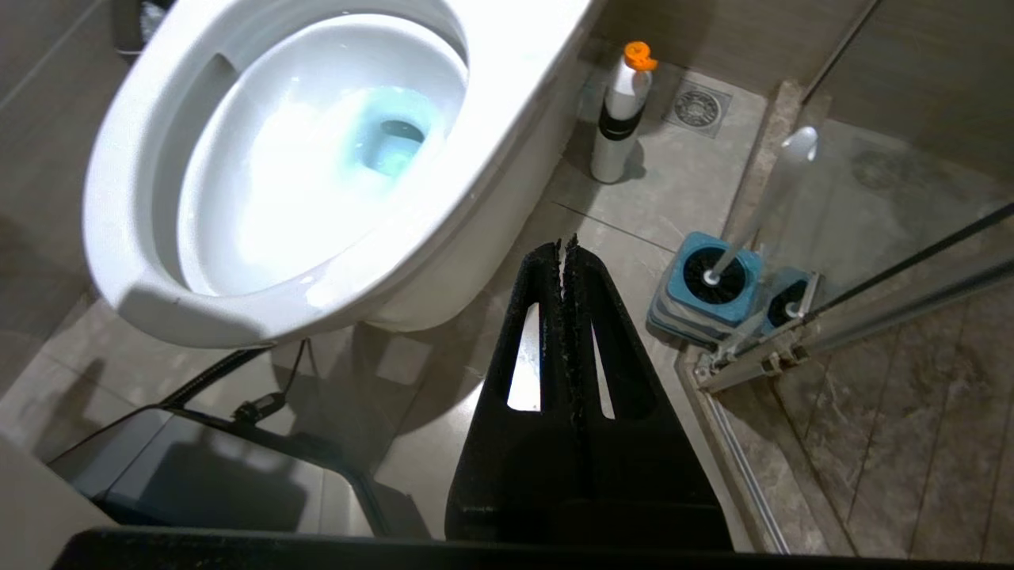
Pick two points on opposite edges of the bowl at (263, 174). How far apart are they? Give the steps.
True span: about 59.3 cm
Opposite edges: (86, 174), (549, 174)
Span in the image = 549 - 86 = 463 px
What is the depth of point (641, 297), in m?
0.82
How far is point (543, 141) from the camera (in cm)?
76.3
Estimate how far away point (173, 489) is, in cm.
49.1
